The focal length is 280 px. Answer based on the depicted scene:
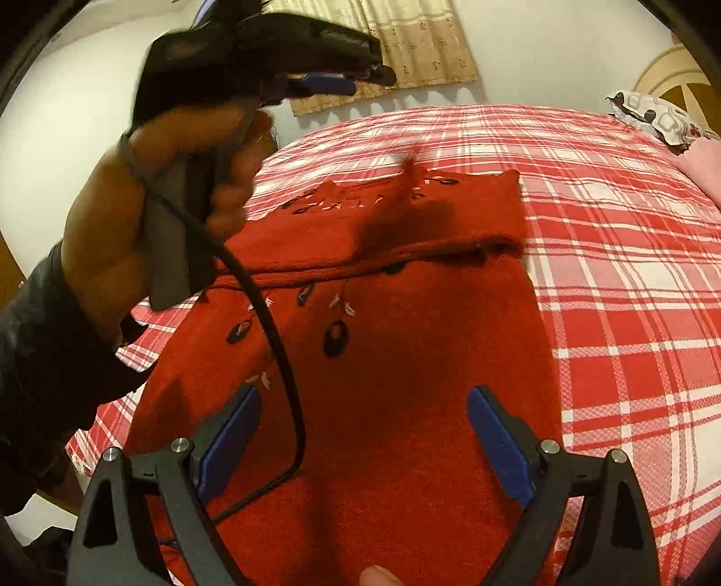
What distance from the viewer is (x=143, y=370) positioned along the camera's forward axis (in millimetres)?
255

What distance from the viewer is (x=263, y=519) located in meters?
0.115

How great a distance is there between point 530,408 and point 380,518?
0.301 ft

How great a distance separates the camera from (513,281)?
17.4cm

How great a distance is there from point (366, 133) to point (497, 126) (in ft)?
1.326

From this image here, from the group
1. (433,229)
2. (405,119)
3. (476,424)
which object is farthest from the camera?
(405,119)

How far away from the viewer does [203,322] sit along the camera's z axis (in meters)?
0.257

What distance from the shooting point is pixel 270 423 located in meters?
0.159

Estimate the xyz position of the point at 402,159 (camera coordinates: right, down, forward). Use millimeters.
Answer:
(73, -277, 451)

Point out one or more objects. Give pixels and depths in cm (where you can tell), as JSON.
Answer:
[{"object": "sleeve", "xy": [412, 173], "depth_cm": 36.5}, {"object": "red plaid bed", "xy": [631, 271]}, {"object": "small red knitted sweater", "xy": [405, 359], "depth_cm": 16.4}]

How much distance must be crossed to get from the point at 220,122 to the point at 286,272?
0.584ft

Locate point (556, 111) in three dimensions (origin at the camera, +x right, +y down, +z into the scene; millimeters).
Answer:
(779, -801, 681)

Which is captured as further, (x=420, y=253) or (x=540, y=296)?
(x=420, y=253)

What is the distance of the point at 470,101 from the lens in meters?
1.479

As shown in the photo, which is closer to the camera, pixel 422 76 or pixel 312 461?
pixel 312 461

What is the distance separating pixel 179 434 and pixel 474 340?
0.751 feet

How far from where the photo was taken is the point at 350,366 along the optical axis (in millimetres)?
172

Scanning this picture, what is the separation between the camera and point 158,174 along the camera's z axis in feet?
0.294
